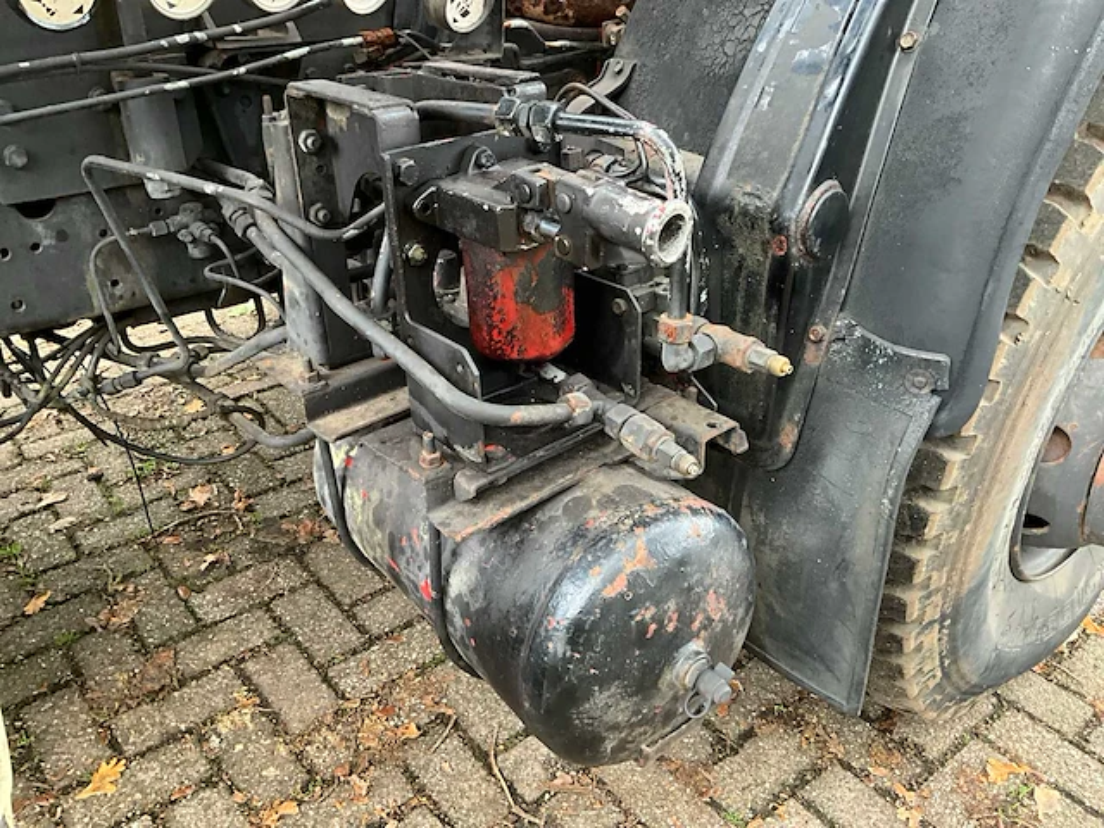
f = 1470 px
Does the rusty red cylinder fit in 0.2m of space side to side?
Yep.
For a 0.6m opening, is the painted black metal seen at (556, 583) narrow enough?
Yep.
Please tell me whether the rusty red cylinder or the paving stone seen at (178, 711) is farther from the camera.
It's the paving stone.
